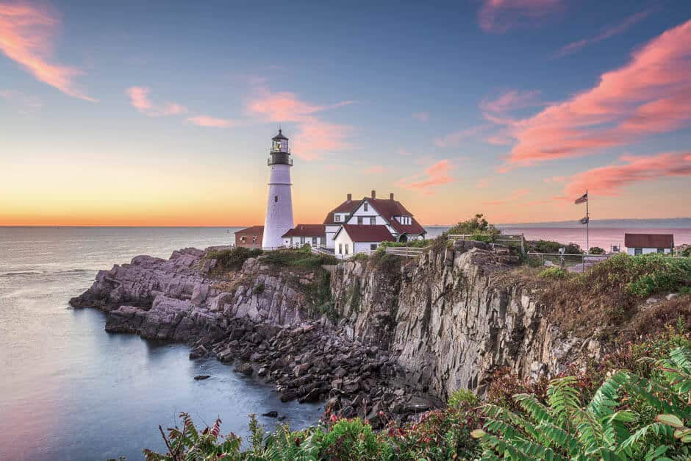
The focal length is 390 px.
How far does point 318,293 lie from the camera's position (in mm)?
35344

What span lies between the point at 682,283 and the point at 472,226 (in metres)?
19.6

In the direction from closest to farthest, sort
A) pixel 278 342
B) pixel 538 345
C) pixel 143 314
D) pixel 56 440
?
pixel 538 345, pixel 56 440, pixel 278 342, pixel 143 314

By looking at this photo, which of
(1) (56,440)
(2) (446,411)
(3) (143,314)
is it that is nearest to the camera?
(2) (446,411)

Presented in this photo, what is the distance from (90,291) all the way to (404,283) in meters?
40.7

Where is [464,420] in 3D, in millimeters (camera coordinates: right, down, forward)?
(1993, 3164, 6535)

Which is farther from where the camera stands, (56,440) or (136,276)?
(136,276)

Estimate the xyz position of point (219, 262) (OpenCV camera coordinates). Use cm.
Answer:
(-1457, 365, 4528)

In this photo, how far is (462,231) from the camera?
103ft

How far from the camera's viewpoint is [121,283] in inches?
1848

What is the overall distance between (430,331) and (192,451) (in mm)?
18854

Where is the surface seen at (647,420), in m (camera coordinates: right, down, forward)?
(3.49, 2.19, 4.53)

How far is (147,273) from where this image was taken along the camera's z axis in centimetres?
4762

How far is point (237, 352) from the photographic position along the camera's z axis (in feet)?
93.9

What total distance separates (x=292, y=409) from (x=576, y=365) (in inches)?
582

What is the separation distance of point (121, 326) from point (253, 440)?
36.0 metres

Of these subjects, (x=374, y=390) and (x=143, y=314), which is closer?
(x=374, y=390)

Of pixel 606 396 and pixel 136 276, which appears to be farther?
pixel 136 276

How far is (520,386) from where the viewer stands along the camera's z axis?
25.1ft

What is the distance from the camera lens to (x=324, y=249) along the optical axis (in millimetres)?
48250

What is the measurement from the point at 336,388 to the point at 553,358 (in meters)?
11.7

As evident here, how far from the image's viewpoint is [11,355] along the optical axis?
98.1ft

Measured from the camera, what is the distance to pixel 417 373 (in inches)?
867
